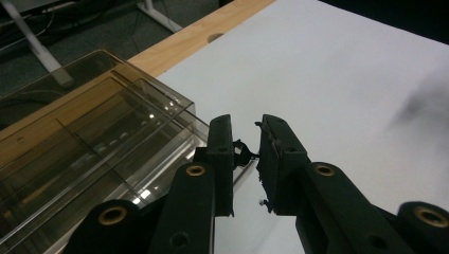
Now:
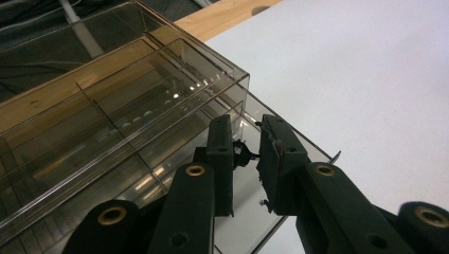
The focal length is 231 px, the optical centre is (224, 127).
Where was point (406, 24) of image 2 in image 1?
[333, 43]
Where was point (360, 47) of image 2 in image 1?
[297, 64]
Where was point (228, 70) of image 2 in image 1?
[177, 100]
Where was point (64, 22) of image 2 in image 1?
[28, 53]
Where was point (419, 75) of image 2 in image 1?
[343, 84]
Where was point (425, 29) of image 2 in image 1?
[347, 45]
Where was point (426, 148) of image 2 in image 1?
[348, 142]
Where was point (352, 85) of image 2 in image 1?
[291, 96]
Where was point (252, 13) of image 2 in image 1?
[208, 40]
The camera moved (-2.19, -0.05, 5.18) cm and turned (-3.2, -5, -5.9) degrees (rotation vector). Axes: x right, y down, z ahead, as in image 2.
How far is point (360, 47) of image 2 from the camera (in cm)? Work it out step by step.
In image 1: (297, 64)
Lens distortion: small
Corrected for the turn = (297, 64) rotated by (3.2, 5, 5.9) degrees = (328, 57)
Shift in x = 328 - 360 = -32 px
Pixels from centre = 328 - 224 = 104 px
Depth = (focal length * move right - pixels from centre * move ahead) / shift = (231 * (-2.19) - 104 * 5.18) / (-32) = (-505.89 - 538.72) / (-32) = -1044.61 / (-32) = 32.6 cm
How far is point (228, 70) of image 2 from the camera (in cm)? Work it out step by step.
In image 1: (177, 100)
Lens distortion: small
Corrected for the turn = (177, 100) rotated by (3.2, 5, 5.9) degrees = (201, 84)
Shift in x = 201 - 228 = -27 px
Pixels from centre = 201 - 224 = -23 px
Depth = (focal length * move right - pixels from centre * move ahead) / shift = (231 * (-2.19) - (-23) * 5.18) / (-27) = (-505.89 - (-119.14)) / (-27) = -386.75 / (-27) = 14.3 cm
